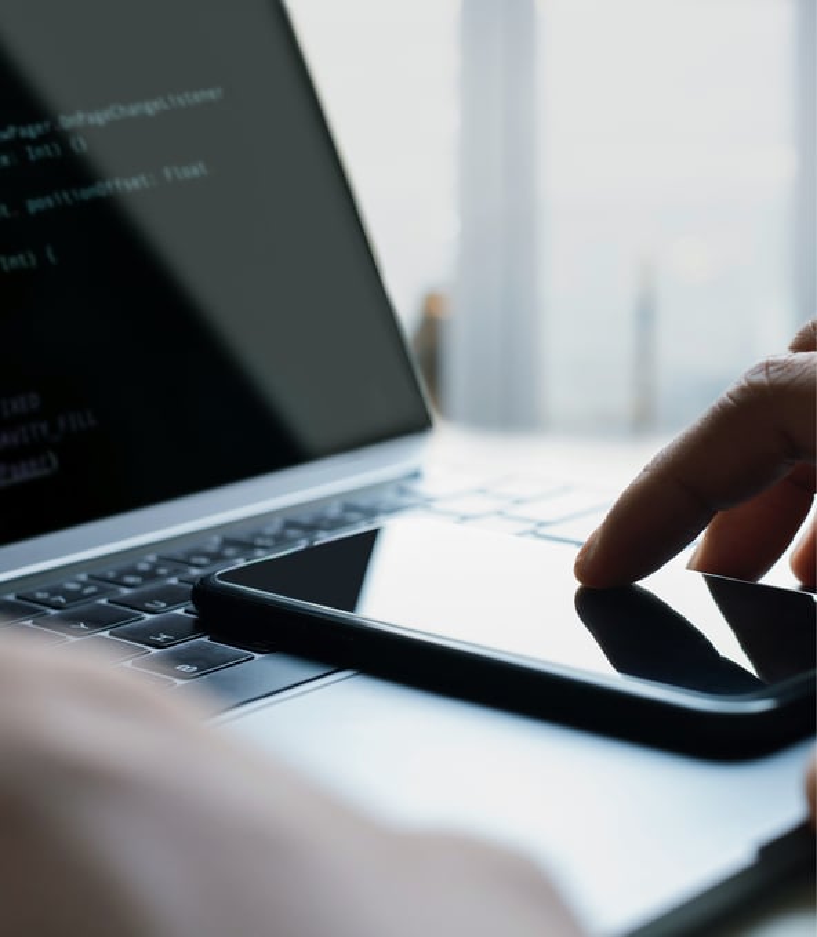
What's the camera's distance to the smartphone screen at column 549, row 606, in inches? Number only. 14
